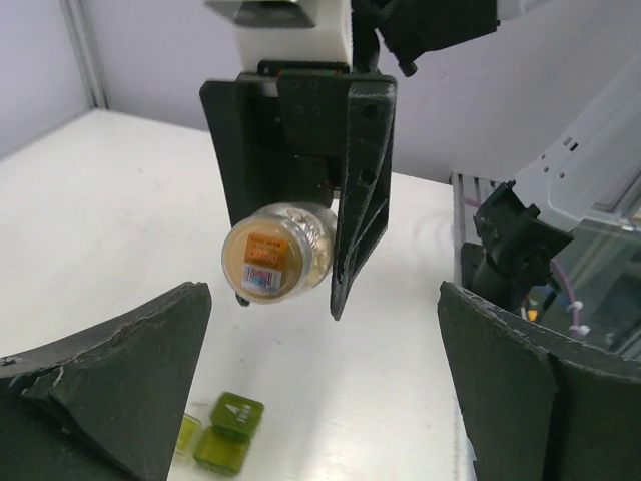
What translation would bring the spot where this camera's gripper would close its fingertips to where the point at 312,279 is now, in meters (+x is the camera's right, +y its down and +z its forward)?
(-0.004, -0.002, 0.037)

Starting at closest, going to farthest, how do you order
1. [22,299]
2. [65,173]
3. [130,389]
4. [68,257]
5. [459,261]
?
[130,389] → [22,299] → [68,257] → [459,261] → [65,173]

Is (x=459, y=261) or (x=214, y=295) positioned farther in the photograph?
(x=459, y=261)

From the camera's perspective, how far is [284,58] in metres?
0.203

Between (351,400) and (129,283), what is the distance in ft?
0.919

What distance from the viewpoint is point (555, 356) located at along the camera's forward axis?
7.9 centimetres

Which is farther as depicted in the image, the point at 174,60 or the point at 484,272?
the point at 174,60

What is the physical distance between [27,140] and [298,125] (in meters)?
0.673

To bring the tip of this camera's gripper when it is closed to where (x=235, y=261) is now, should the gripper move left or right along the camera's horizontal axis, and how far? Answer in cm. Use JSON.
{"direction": "left", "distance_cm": 3.8}

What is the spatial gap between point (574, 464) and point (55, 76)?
34.71 inches

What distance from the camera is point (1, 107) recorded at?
61.6 centimetres

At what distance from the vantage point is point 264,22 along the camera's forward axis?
18.2 centimetres

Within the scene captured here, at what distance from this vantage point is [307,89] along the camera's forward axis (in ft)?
0.653

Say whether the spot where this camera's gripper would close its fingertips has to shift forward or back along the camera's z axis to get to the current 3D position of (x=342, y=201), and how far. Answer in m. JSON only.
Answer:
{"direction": "forward", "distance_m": 0.059}

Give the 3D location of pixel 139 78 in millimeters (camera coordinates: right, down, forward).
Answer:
(-346, -317, 743)

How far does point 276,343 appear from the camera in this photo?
0.411 metres

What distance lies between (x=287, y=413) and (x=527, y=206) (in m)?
0.301

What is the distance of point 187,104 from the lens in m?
0.755

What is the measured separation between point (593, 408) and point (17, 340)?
1.550ft

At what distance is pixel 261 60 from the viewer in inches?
8.14

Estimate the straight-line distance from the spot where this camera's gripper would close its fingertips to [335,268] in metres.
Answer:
0.063

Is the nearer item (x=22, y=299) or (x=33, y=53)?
(x=22, y=299)

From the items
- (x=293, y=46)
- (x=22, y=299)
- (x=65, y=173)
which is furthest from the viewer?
(x=65, y=173)

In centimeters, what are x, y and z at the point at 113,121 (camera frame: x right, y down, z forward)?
(-38.9, -23.1, 73.1)

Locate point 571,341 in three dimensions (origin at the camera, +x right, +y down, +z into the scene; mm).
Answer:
(58, 23, 90)

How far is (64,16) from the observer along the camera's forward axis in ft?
2.236

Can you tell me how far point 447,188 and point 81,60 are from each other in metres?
0.716
